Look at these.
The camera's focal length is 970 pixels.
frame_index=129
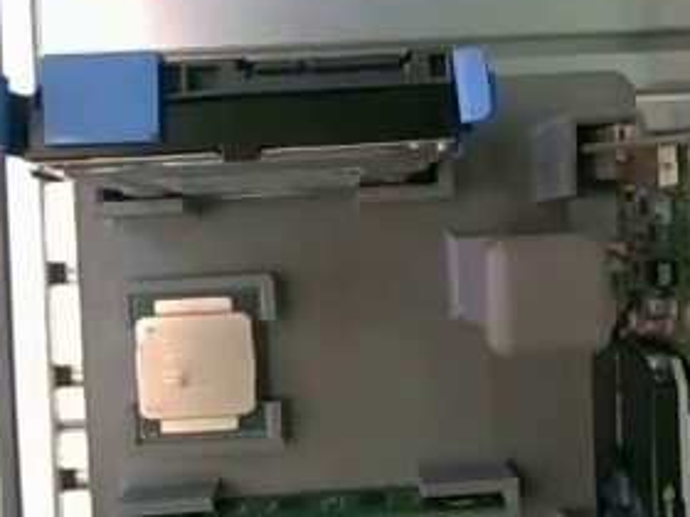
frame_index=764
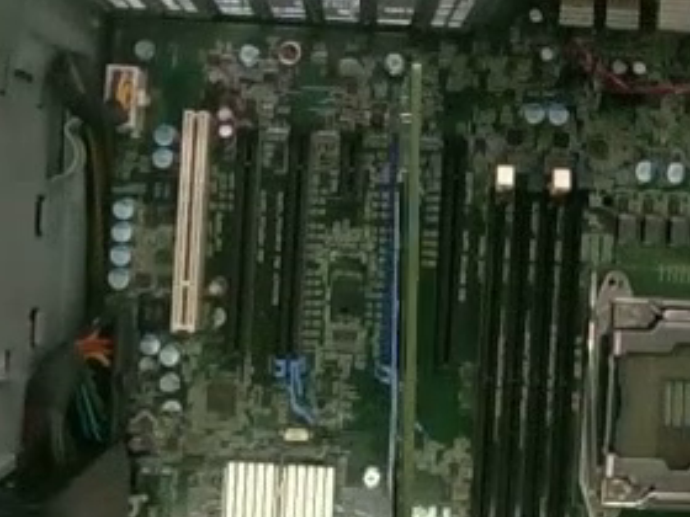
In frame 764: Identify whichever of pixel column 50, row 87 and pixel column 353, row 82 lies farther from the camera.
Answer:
The more distant is pixel column 353, row 82.
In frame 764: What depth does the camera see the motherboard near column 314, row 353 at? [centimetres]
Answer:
39.1 cm from the camera.
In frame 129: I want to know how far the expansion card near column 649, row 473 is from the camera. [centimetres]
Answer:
30.5 cm from the camera.
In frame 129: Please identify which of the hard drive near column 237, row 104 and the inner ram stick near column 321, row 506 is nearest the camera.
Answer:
The hard drive sits closer.
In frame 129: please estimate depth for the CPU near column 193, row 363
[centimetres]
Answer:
Estimated at 35.8 cm.
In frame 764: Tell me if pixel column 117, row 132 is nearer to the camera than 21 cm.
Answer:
No.
